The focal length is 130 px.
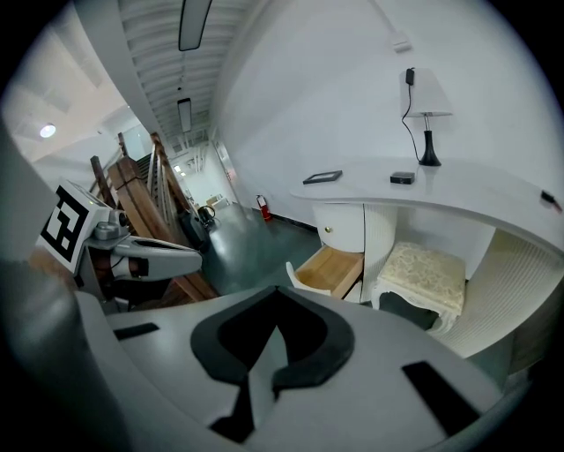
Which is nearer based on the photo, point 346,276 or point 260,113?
point 346,276

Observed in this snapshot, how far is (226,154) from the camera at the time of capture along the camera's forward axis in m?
2.66

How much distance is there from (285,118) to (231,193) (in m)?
3.38

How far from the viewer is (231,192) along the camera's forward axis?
3.98m

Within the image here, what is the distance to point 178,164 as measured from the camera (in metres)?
3.44

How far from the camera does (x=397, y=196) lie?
259mm

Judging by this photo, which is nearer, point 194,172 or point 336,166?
point 336,166

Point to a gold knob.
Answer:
(328, 229)

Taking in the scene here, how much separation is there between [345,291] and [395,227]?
36.2 centimetres

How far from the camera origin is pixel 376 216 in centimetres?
41.8

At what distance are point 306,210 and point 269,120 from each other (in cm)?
104.7

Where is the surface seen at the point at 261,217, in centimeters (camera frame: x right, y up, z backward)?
(-37.2, 9.2, -249.8)

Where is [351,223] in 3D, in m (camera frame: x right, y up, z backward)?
(0.257, -0.005, -0.457)

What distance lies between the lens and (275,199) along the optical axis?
1931 mm

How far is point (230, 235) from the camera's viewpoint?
2.27 meters

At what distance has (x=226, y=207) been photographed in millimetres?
4344

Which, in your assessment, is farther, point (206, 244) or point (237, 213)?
point (237, 213)

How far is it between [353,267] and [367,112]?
2.729ft
